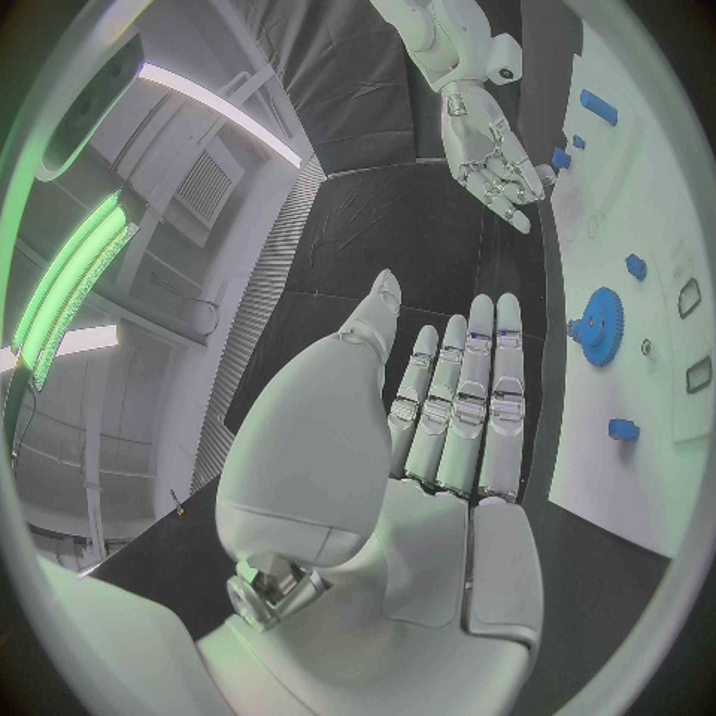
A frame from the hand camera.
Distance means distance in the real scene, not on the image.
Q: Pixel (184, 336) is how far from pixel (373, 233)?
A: ~195 cm
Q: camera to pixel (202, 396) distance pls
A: ~145 cm
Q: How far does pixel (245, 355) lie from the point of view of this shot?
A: ~128 cm
